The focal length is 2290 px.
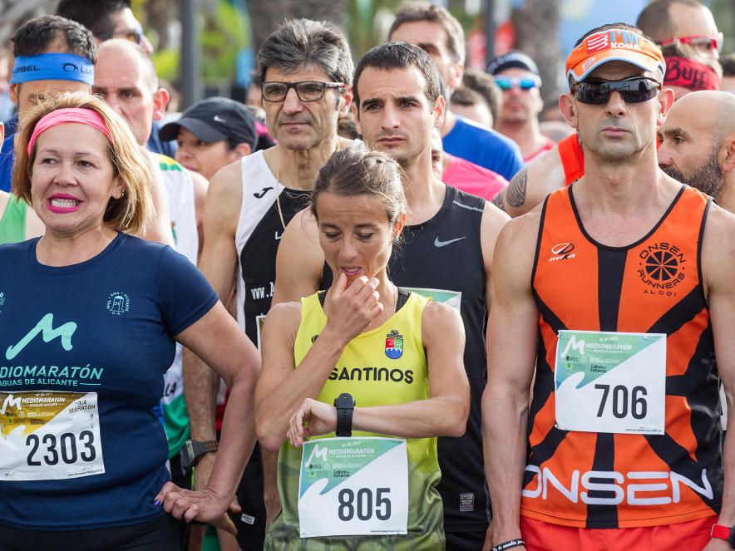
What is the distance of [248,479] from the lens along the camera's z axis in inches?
386

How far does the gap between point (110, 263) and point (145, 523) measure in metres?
0.85

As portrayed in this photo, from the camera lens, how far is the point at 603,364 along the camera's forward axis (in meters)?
7.28

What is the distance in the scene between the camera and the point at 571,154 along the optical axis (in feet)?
33.4

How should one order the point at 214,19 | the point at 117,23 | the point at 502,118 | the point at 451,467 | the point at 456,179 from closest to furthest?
1. the point at 451,467
2. the point at 456,179
3. the point at 117,23
4. the point at 502,118
5. the point at 214,19

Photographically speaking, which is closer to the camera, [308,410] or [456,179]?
[308,410]

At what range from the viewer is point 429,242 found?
8632mm

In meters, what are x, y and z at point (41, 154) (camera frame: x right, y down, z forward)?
(-1.08, -0.40, 7.61)

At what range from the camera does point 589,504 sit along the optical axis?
23.9 ft

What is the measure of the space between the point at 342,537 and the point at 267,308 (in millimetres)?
2539

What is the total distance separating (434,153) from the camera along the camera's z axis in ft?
35.0

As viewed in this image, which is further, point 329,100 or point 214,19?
point 214,19

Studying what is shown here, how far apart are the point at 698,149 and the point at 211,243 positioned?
2.12 meters

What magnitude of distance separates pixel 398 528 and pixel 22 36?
5.10 m

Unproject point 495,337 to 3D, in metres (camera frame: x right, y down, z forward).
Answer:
(0.44, 0.21, 7.79)

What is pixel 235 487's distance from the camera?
780 centimetres

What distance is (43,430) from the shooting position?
7.19 metres

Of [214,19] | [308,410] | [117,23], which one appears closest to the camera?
[308,410]

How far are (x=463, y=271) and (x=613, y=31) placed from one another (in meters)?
1.29

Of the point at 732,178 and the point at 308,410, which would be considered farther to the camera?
the point at 732,178

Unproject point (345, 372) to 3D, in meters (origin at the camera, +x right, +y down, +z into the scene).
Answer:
(-0.07, 0.31, 7.41)

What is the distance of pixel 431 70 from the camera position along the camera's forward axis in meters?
9.62

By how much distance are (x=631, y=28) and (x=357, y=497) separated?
6.27ft
